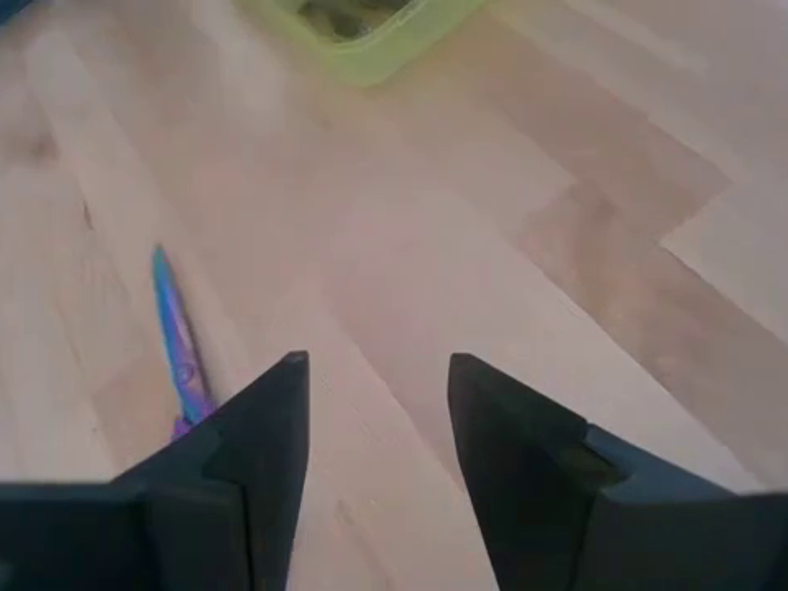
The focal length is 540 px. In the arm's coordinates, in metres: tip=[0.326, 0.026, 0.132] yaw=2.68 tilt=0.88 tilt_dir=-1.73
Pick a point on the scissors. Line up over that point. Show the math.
Scissors: at (178, 343)
Where the gripper would land: (466, 476)
Error right in the picture ~ -0.147 m
Error up in the picture ~ 0.075 m
Picture right, in the arm's axes = (cos(yaw), sin(yaw)) = (cos(2.68), sin(2.68)) = (-0.895, 0.445)
Picture up, in the arm's axes = (-sin(yaw), cos(yaw)) = (-0.445, -0.895)
Move = error right * picture right + error up * picture up = -0.147 * (-0.895, 0.445) + 0.075 * (-0.445, -0.895) = (0.098, -0.133) m
New position = tip + move = (0.326, 0.026) + (0.098, -0.133) = (0.424, -0.107) m
Distance to move = sqrt(0.098**2 + (-0.133)**2) = 0.165 m
Lined up before moving (within 0.02 m)? 0.165 >= 0.02, so no
